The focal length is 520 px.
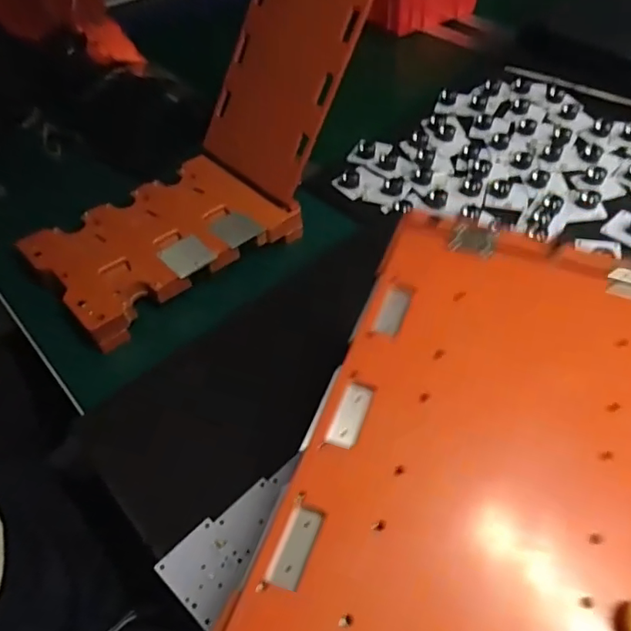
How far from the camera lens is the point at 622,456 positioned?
206 mm

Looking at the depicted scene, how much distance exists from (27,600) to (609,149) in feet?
2.50

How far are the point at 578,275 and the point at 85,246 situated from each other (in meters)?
0.48

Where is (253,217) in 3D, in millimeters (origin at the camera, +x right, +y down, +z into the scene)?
(-65, -102, 575)

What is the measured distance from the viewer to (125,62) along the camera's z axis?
886 mm

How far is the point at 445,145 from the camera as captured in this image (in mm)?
663

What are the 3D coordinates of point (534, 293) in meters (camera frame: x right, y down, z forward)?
(0.111, -0.011, 0.258)

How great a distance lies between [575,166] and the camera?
24.03 inches

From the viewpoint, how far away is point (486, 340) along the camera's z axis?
24.7cm

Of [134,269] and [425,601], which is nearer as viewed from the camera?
[425,601]

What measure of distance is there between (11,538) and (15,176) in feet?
1.58

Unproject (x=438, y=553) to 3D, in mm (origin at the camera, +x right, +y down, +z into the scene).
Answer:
(49, 94, 197)

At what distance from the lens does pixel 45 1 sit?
0.85 meters

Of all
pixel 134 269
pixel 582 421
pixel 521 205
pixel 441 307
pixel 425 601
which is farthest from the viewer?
pixel 521 205

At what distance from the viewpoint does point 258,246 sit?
56.9 cm

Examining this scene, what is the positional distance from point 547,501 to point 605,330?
0.299ft

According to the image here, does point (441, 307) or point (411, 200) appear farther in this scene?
point (411, 200)

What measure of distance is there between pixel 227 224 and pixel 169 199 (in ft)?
0.26

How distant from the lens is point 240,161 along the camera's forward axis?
0.62 m

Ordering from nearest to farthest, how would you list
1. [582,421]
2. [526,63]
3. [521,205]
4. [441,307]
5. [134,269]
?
[582,421] < [441,307] < [134,269] < [521,205] < [526,63]

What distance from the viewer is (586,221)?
21.89 inches

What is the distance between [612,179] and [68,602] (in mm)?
694

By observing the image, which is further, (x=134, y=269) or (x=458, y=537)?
(x=134, y=269)
